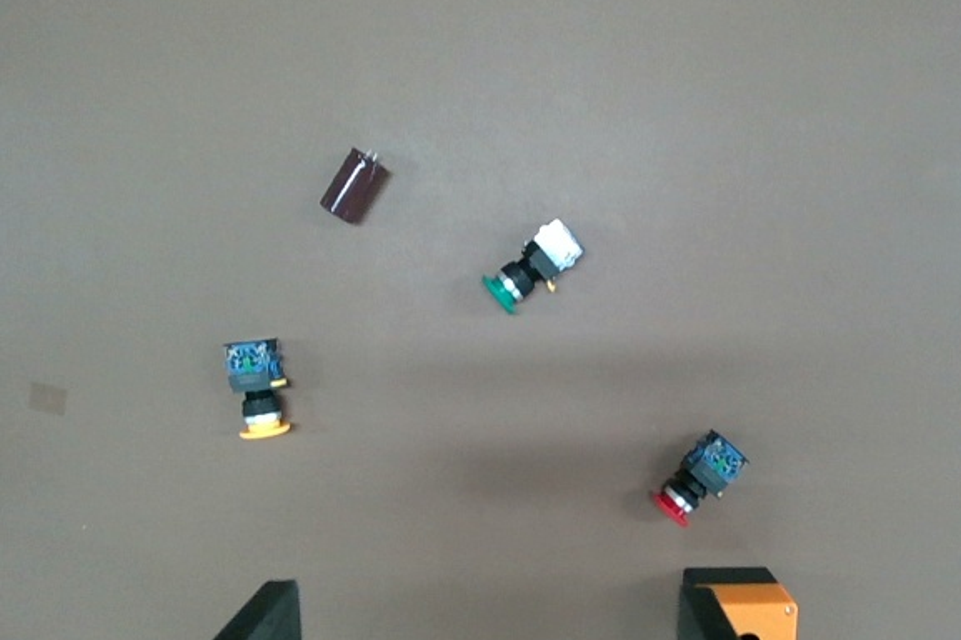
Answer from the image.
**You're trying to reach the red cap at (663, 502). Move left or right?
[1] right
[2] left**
[1]

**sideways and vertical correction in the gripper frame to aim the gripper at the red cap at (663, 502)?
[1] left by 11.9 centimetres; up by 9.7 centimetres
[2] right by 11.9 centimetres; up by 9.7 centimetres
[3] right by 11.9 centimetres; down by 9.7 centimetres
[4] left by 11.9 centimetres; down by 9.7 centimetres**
[3]

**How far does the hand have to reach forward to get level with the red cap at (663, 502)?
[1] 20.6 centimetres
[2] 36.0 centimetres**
[2]

